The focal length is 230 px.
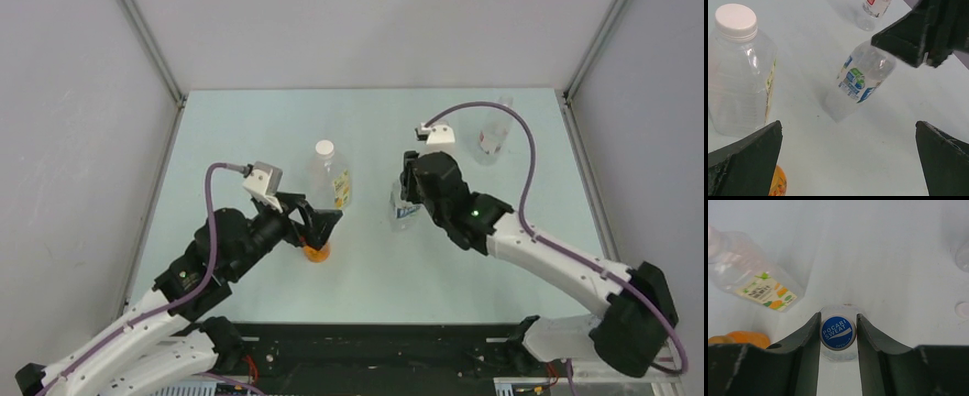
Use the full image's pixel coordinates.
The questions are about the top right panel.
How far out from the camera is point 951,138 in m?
0.109

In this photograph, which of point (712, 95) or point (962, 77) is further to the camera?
point (962, 77)

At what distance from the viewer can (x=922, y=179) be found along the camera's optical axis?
45.7cm

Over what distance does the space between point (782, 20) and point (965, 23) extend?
454 mm

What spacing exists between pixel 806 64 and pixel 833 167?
0.236 meters

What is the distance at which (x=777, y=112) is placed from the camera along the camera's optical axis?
17.40 inches

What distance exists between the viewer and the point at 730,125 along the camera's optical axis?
0.358m

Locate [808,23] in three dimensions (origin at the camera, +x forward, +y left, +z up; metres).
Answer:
(0.596, 0.077, 0.193)

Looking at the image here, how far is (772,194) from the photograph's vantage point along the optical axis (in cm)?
28.3

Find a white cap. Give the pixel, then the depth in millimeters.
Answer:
(736, 20), 236 millimeters

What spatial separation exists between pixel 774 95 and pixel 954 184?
1.345 feet

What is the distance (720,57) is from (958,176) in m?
0.250

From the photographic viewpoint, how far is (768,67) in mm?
288

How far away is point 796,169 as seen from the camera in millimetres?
396

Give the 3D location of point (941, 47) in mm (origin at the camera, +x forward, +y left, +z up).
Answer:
(242, -111, 55)

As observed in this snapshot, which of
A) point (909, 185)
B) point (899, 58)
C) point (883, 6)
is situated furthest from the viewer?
point (883, 6)

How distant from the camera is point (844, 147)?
44.3cm

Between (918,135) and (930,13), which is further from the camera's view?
(930,13)
